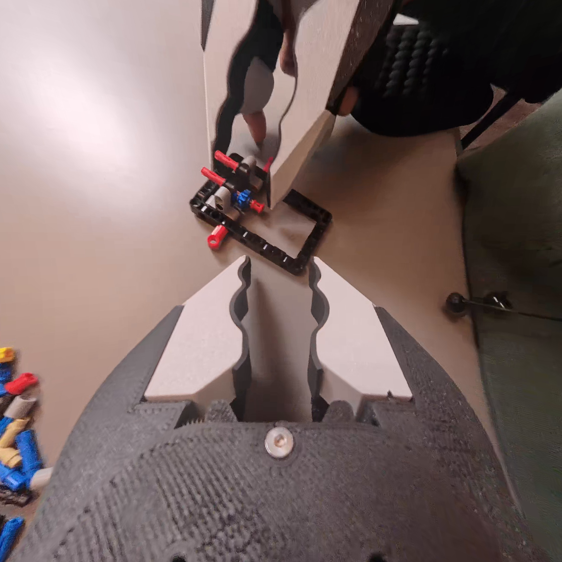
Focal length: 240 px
What's the camera's distance to pixel <38, 285>? (in inches) A rough figure will do. Number only.
Answer: 5
Pixel <252, 378> vs pixel <305, 96>, which is nearer the lens?
Answer: pixel <305, 96>
Checking: how far is pixel <65, 139> from my camera right now? (in inches) A rough figure will do. Number only.
Answer: 6
Give the depth of pixel <366, 244> relative to the camera. (in inches) A rough figure will do. Number only.
Answer: 7
In this picture, how far from the camera is pixel <128, 275>? (in inches) A rough figure will do. Number only.
Answer: 6
What's the z-distance of pixel <533, 388> from the camera? (in inches) A rough figure will do. Number only.
Answer: 5
